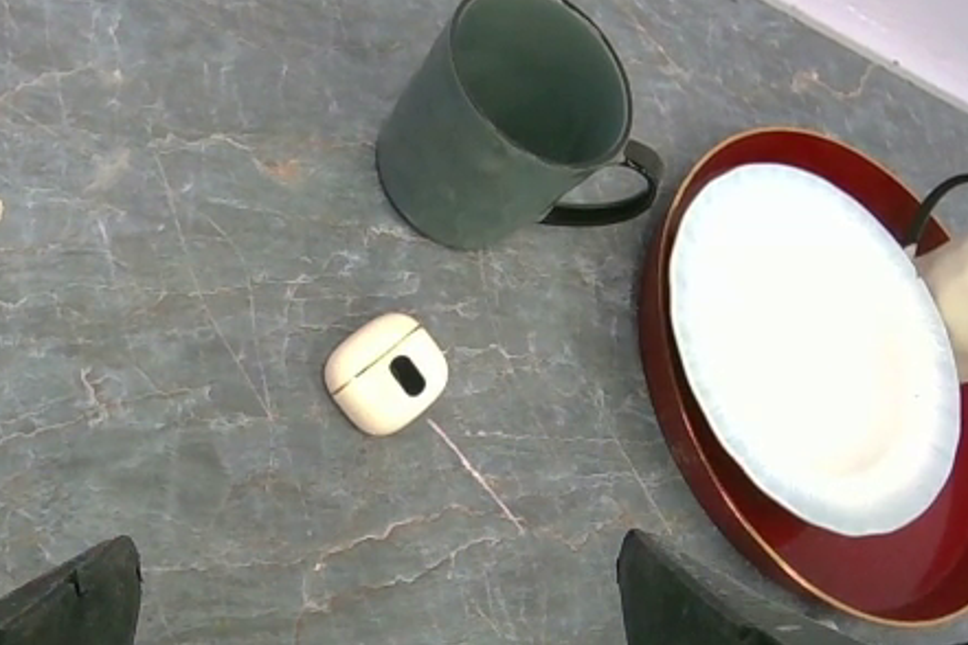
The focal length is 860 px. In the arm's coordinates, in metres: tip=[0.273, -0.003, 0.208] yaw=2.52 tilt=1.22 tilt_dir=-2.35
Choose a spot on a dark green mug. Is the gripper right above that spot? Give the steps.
Dark green mug: pixel (514, 110)
Where the gripper would land: (176, 640)
Error right in the picture ≈ 0.139 m
Error up in the picture ≈ 0.256 m
Picture right, in the arm's axes = (cos(yaw), sin(yaw)) = (cos(2.52), sin(2.52)) = (-0.813, 0.582)
Picture up, in the arm's axes = (-sin(yaw), cos(yaw)) = (-0.582, -0.813)
Move = error right * picture right + error up * picture up = 0.139 * (-0.813, 0.582) + 0.256 * (-0.582, -0.813) = (-0.262, -0.127) m
Goal = tip + move = (0.273, -0.003) + (-0.262, -0.127) = (0.011, -0.130) m
Distance to move = sqrt((-0.262)^2 + (-0.127)^2) = 0.291 m
Lined up (within 0.02 m)? 0.291 >= 0.02, so no
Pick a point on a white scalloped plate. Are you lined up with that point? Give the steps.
White scalloped plate: pixel (806, 319)
Where the gripper would land: (176, 640)
Error right in the picture ≈ 0.340 m
Error up in the picture ≈ 0.188 m
Picture right, in the arm's axes = (cos(yaw), sin(yaw)) = (cos(2.52), sin(2.52)) = (-0.813, 0.582)
Picture up, in the arm's axes = (-sin(yaw), cos(yaw)) = (-0.582, -0.813)
Move = error right * picture right + error up * picture up = 0.340 * (-0.813, 0.582) + 0.188 * (-0.582, -0.813) = (-0.386, 0.045) m
Goal = tip + move = (0.273, -0.003) + (-0.386, 0.045) = (-0.113, 0.042) m
Distance to move = sqrt((-0.386)^2 + 0.045^2) = 0.389 m
Lined up (within 0.02 m)? 0.389 >= 0.02, so no
